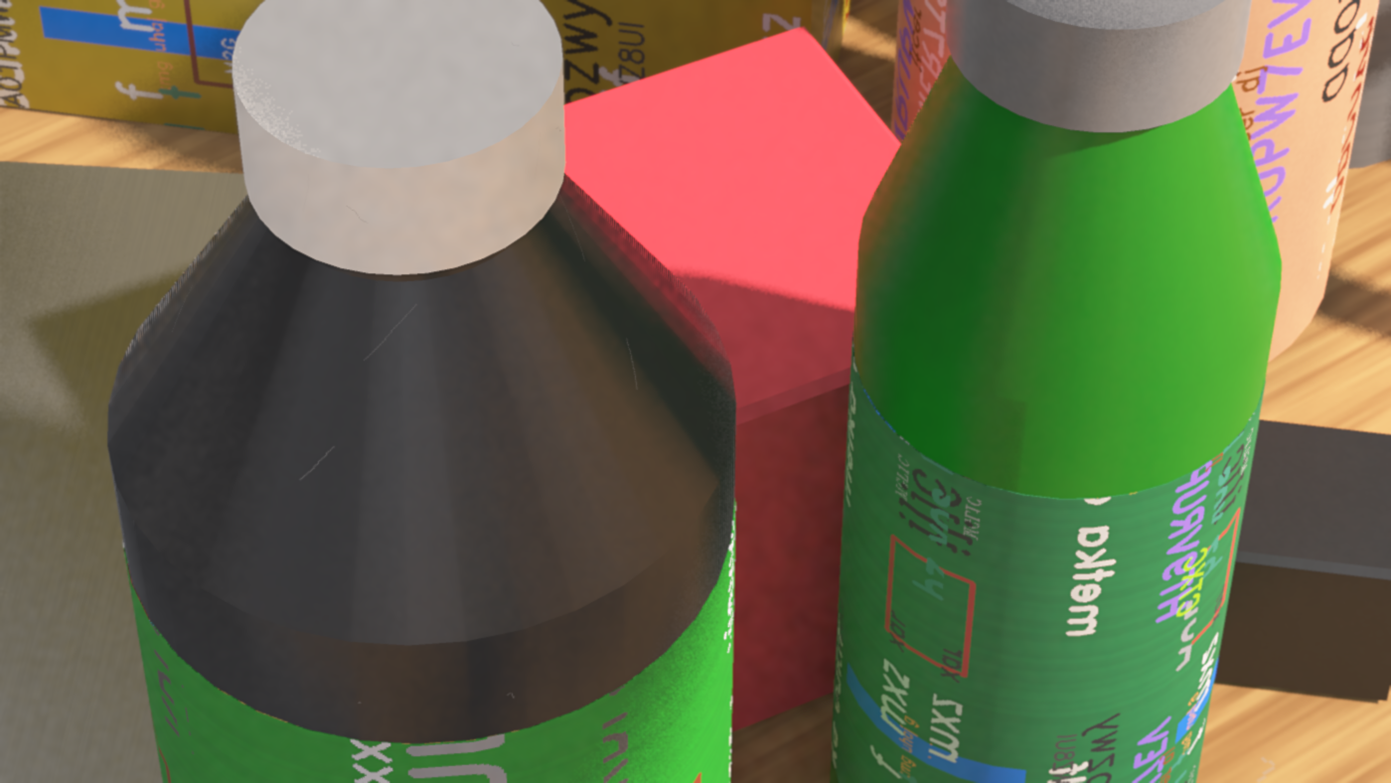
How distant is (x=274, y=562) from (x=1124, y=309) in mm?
89

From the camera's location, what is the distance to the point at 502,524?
1.087ft

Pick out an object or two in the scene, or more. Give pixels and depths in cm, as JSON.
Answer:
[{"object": "bottle", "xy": [425, 436], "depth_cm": 32.8}]

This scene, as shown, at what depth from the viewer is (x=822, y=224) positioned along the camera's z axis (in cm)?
43.7

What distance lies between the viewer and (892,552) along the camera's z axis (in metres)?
0.39

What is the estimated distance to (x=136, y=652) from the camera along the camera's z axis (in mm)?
451

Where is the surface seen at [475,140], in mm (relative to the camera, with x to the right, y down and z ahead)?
(-20, -22, 314)

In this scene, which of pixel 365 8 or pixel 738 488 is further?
pixel 738 488

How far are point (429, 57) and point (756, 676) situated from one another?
0.15 meters

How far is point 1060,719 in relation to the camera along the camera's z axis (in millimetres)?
398

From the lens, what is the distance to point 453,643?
1.093ft

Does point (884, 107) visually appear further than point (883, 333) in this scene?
Yes

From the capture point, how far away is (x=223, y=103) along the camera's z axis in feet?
1.75

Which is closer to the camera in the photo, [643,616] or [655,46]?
[643,616]

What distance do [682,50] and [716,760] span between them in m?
0.16

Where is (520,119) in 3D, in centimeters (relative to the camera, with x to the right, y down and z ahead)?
(-1.6, -2.4, 31.6)

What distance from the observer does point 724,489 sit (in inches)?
13.85

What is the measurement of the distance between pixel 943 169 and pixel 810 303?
0.231ft
